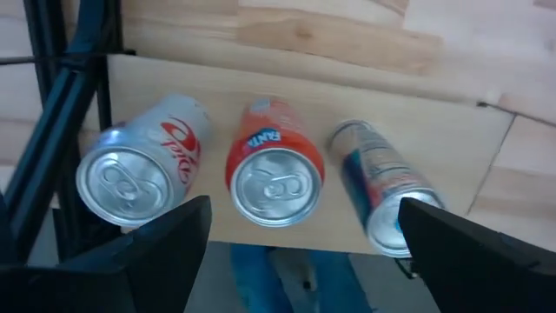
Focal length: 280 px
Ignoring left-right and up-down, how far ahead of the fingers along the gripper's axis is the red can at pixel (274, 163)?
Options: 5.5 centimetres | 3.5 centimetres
5.5 centimetres
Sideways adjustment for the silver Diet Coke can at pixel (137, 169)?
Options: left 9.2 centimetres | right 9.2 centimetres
left 9.2 centimetres
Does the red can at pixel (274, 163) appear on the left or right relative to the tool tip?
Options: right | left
left
